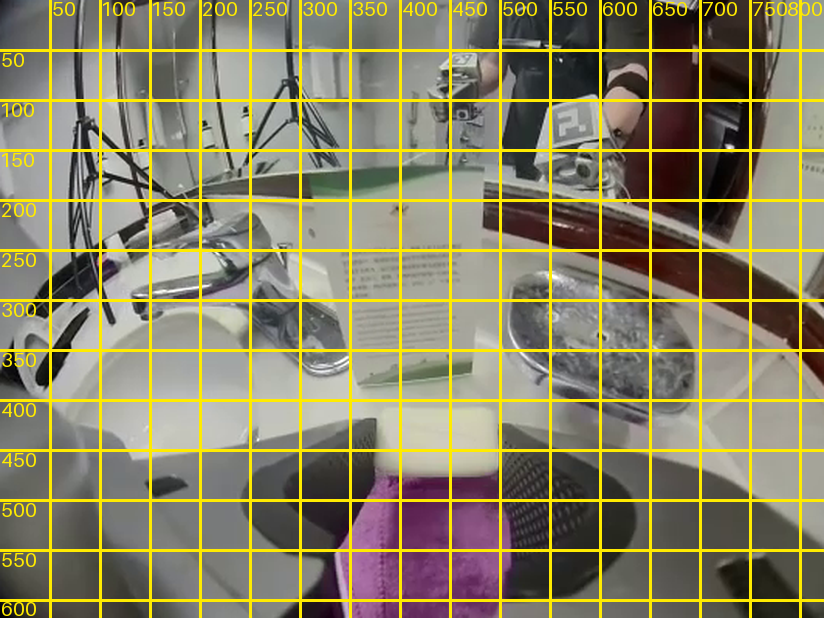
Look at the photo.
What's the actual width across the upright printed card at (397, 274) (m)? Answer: 0.090 m
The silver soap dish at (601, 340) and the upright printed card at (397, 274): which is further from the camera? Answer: the upright printed card
